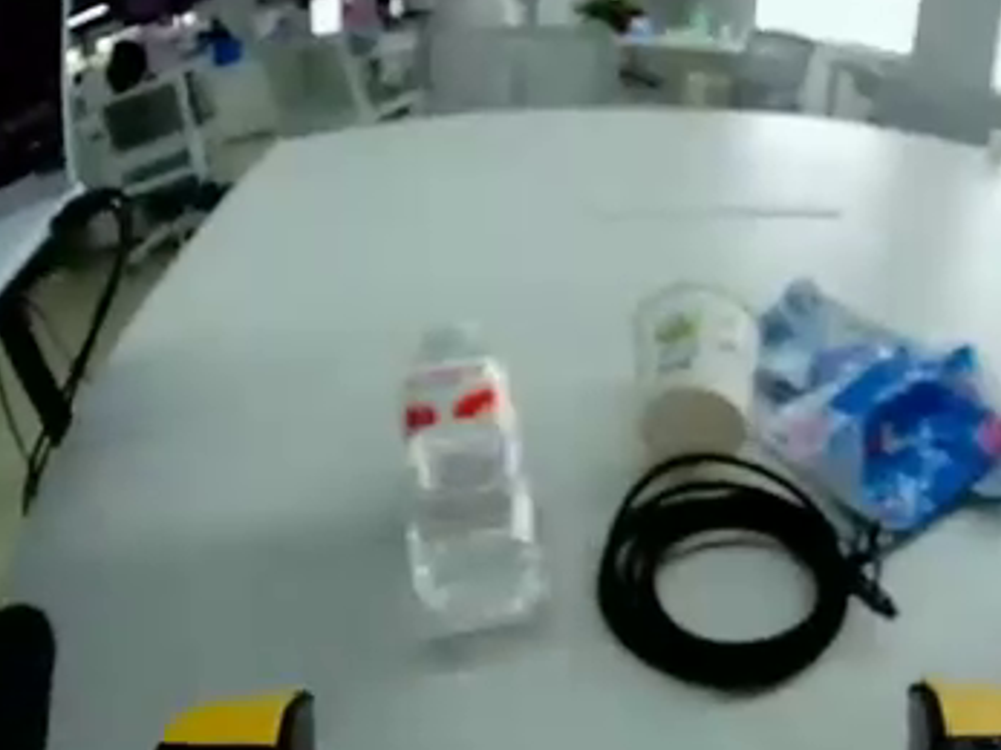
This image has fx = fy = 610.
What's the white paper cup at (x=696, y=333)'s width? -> roughly 5.5 centimeters
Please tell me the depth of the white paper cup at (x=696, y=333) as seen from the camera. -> roughly 29.7 centimeters
